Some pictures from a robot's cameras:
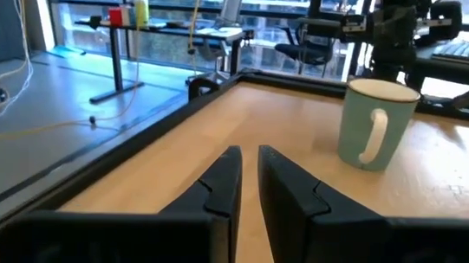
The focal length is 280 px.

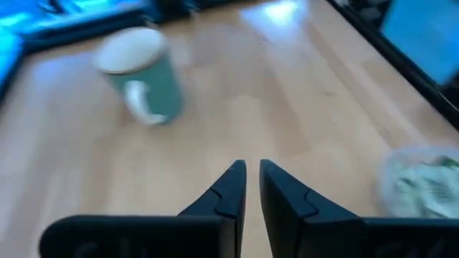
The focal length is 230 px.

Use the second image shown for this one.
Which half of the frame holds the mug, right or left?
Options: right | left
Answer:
left
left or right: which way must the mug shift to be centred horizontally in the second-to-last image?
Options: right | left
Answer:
left
